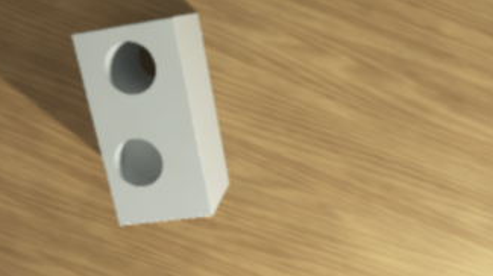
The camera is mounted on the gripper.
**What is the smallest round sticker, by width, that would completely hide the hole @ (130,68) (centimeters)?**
2.6

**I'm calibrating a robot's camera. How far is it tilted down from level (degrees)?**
73

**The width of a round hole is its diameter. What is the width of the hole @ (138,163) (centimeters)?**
2.6

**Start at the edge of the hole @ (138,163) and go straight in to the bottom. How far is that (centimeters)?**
1.4

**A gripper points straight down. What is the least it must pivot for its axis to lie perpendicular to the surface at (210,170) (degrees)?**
89

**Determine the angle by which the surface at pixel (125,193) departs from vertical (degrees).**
89

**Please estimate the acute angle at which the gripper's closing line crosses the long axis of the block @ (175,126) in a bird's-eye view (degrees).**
80

